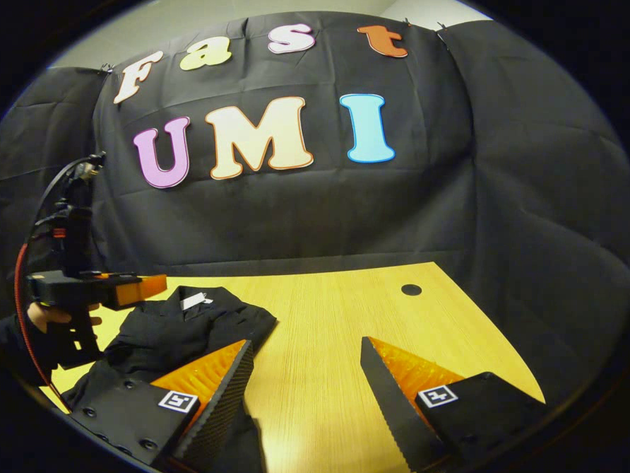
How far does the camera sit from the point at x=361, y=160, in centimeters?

approximately 76.9 cm

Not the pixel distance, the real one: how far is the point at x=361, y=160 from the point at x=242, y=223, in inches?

approximately 19.7 in

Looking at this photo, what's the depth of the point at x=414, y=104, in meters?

approximately 0.705 m

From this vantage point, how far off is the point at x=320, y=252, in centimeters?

approximately 88.4 cm

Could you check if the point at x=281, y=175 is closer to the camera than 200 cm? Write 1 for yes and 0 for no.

1

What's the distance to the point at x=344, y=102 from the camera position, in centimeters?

approximately 70.3 cm

